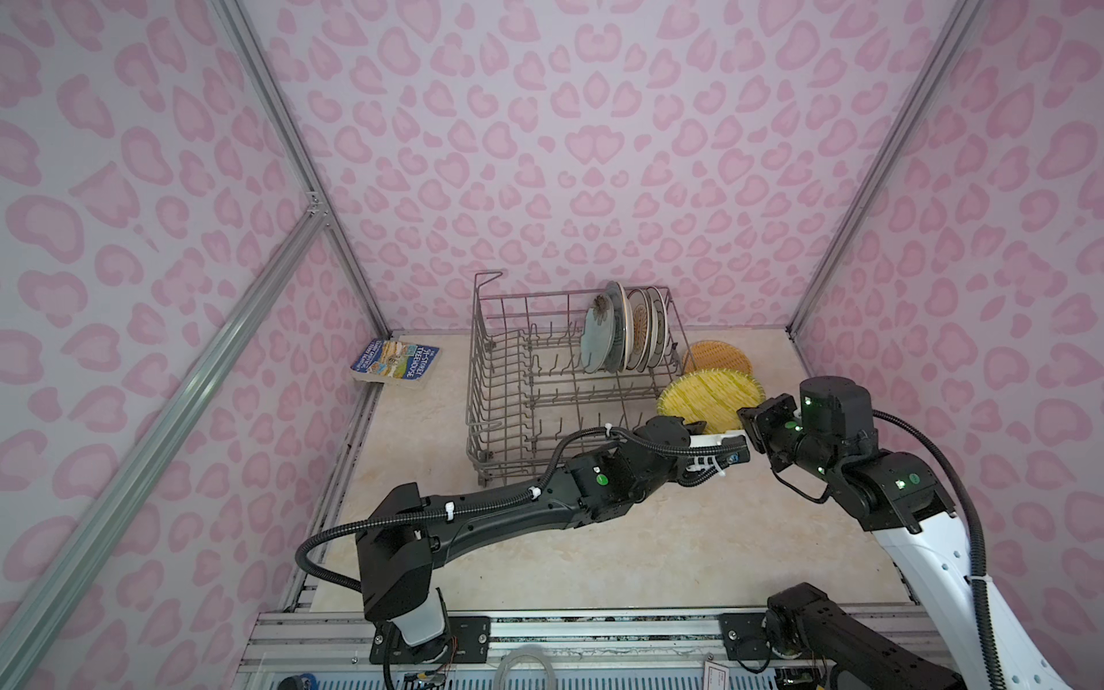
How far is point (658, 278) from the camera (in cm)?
113.5
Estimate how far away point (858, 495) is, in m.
0.445
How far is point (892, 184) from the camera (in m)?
0.891
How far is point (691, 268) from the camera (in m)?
1.114
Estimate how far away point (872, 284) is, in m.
0.973
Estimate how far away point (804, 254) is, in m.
1.082
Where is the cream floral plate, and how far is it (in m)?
(655, 298), 0.978 m
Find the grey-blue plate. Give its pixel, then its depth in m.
(616, 289), 0.957 m
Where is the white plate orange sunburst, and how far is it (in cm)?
(642, 323), 96.6 cm
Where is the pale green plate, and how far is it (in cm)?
(598, 328), 107.9 cm
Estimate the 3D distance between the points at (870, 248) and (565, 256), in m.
0.697
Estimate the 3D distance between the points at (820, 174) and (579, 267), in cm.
56.6
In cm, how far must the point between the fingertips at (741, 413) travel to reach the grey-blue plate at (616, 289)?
39.8
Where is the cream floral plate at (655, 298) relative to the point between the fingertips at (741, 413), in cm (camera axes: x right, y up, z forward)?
-8.5, 23.3, 27.6
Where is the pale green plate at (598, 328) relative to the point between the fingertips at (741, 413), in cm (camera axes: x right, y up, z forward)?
-20.7, 17.4, 37.7
